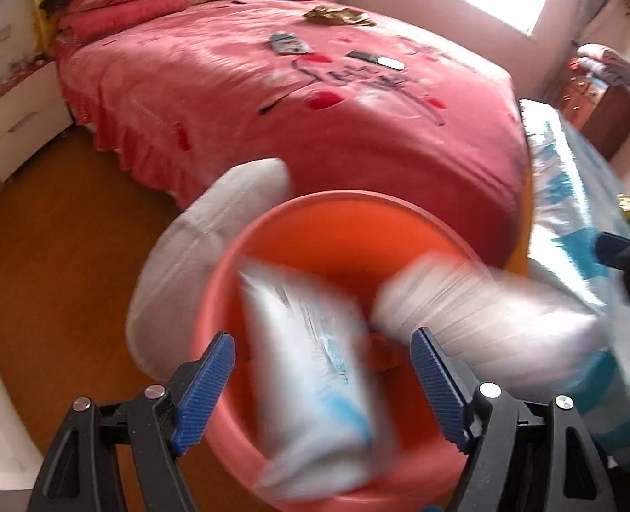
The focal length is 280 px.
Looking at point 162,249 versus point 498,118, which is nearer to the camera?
point 162,249

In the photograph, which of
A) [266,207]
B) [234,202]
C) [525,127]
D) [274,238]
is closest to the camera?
[274,238]

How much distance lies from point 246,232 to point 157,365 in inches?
5.53

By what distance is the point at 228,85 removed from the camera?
0.39 meters

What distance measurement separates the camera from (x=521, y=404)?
0.06 metres

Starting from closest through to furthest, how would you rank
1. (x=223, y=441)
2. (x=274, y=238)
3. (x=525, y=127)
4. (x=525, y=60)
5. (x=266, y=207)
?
(x=223, y=441)
(x=274, y=238)
(x=266, y=207)
(x=525, y=127)
(x=525, y=60)

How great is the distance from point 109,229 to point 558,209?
104.7cm

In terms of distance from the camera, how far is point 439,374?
0.08 m

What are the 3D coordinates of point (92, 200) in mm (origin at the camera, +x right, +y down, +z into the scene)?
(-811, -203, 777)

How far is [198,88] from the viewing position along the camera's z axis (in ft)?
1.34

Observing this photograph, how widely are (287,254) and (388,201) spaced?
0.295ft

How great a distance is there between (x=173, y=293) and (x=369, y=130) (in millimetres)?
286

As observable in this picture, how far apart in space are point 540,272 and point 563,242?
0.04 metres

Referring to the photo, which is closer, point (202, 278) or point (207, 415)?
point (207, 415)

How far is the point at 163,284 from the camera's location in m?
0.19

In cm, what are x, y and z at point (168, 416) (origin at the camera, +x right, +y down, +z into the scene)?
(-4.2, 4.5, 6.3)

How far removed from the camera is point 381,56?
584mm

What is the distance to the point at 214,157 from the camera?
440 mm

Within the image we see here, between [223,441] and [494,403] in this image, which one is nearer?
[494,403]

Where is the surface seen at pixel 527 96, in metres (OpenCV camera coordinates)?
(1.962, -1.496, 1.741)

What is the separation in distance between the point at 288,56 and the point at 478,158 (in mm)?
423

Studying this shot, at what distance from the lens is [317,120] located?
342 millimetres

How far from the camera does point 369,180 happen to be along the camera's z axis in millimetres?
335
